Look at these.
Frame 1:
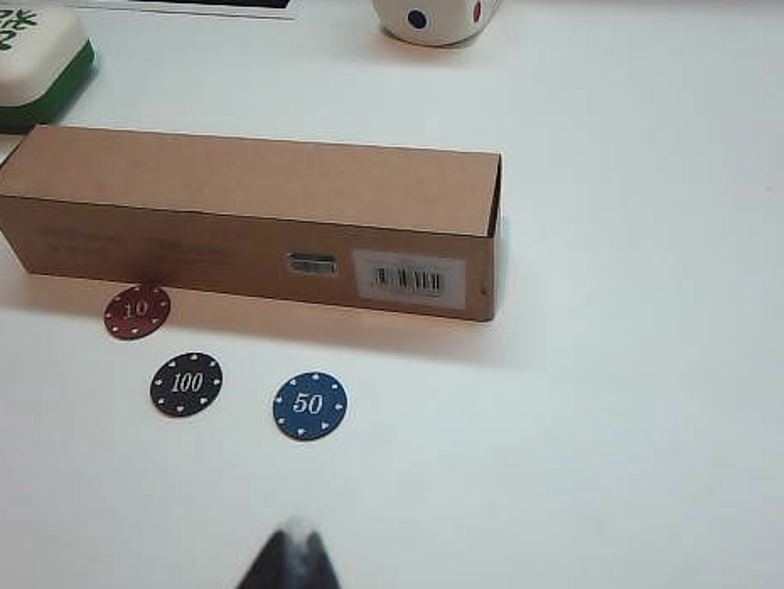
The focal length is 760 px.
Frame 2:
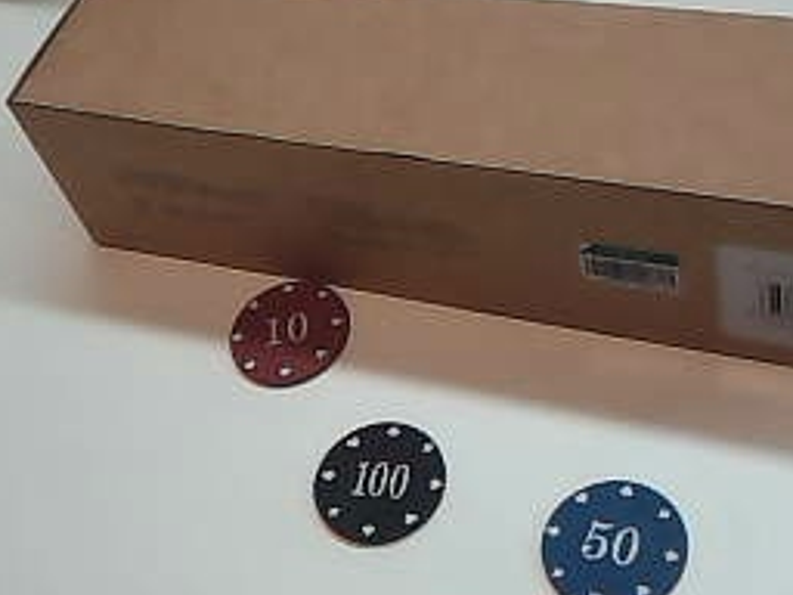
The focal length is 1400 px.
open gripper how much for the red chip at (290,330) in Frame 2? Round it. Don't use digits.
four centimetres
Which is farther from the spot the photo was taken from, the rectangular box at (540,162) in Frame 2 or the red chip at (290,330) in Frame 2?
the red chip
